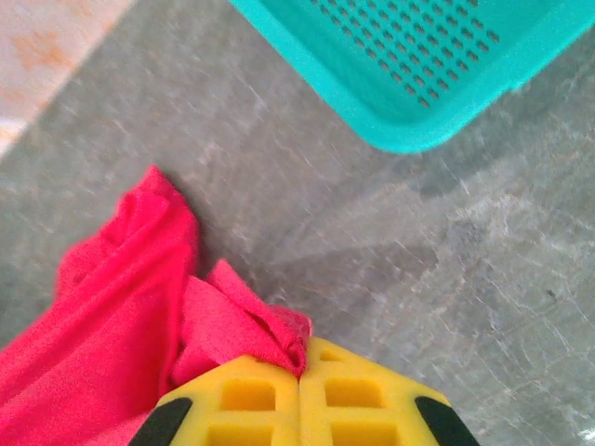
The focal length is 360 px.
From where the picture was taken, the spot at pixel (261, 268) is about thirty-three centimetres away.
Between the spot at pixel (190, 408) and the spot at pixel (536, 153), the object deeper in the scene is the spot at pixel (536, 153).
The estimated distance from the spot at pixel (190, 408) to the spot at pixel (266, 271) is twenty-six centimetres.
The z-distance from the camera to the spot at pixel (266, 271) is thirty-two centimetres.
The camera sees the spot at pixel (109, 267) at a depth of thirty-one centimetres.
